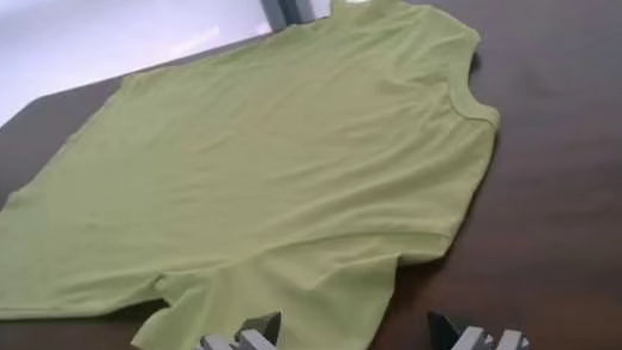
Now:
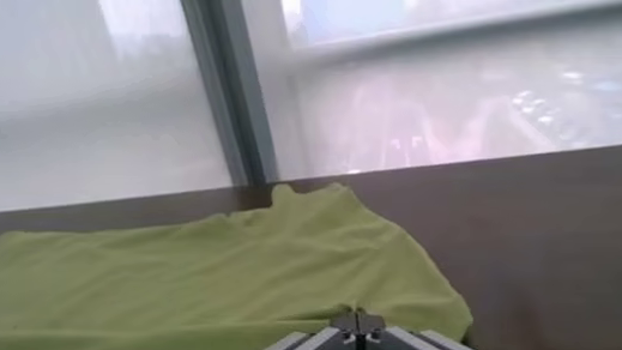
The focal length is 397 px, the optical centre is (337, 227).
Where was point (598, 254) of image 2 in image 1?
[593, 22]
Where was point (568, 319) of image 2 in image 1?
[559, 69]
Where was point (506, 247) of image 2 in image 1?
[518, 30]
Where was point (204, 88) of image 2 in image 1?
out of view
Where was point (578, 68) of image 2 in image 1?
out of view
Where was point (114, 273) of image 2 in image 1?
[203, 101]
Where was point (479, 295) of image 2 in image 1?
[494, 66]
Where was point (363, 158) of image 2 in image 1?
out of view
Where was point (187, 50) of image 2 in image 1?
out of view
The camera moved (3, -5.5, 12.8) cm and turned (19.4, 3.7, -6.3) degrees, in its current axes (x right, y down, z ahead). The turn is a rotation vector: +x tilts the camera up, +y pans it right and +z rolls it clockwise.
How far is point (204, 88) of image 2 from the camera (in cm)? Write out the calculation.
Match in image 1: out of view, so can't triangulate
Depth by eye ≈ 71.3 cm
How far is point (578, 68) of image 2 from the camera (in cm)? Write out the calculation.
Match in image 1: out of view, so can't triangulate
Depth by eye ≈ 63.0 cm
